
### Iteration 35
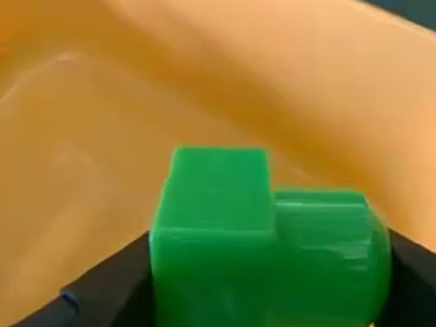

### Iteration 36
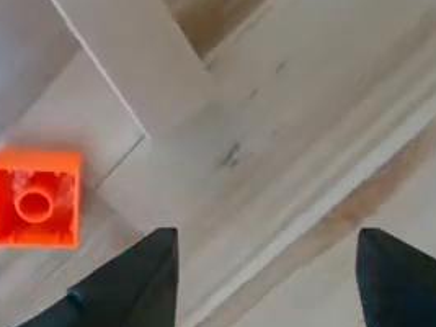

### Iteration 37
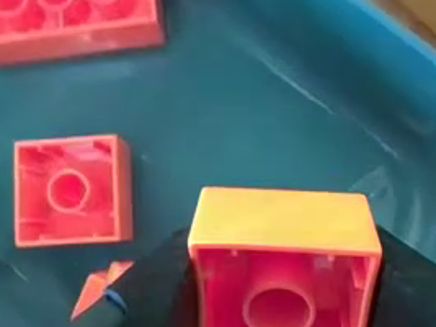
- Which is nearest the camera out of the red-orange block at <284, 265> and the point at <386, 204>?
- Pretty sure it's the red-orange block at <284, 265>.
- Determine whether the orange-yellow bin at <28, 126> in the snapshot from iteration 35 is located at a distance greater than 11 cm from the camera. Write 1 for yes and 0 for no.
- 1
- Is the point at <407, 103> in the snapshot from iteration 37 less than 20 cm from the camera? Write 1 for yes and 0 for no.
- 1
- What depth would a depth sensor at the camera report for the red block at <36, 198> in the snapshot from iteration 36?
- I'd estimate 20.0 cm.
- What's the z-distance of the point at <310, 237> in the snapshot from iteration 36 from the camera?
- Around 23.9 cm.
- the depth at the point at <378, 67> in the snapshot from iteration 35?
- The point at <378, 67> in the snapshot from iteration 35 sits about 15.9 cm away.
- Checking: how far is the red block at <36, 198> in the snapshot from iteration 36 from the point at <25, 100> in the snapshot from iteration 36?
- About 3.8 cm, straight-line.
